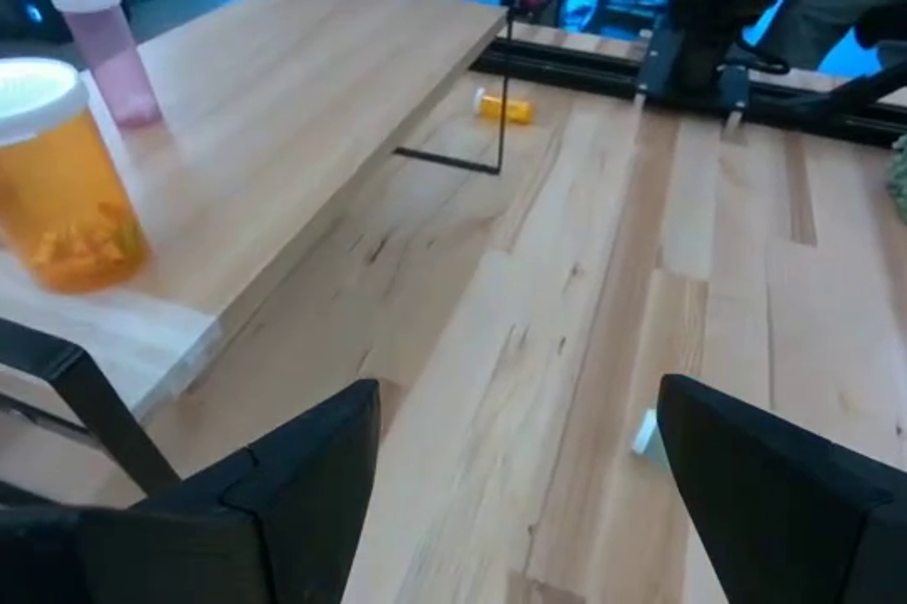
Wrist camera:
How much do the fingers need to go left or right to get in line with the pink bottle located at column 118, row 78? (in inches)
Left 7.0 inches

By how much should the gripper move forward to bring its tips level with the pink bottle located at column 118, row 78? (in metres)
0.181 metres

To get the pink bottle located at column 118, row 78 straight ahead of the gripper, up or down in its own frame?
Up

